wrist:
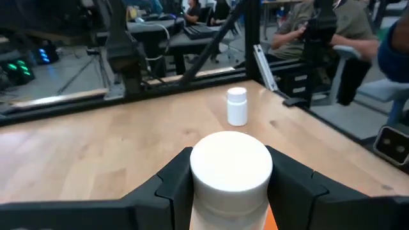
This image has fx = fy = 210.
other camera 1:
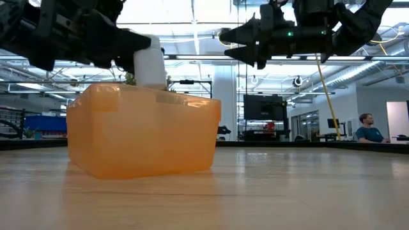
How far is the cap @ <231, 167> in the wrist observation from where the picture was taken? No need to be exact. Around 84 mm.
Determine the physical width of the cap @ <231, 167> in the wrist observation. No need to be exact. Maybe 31 mm.
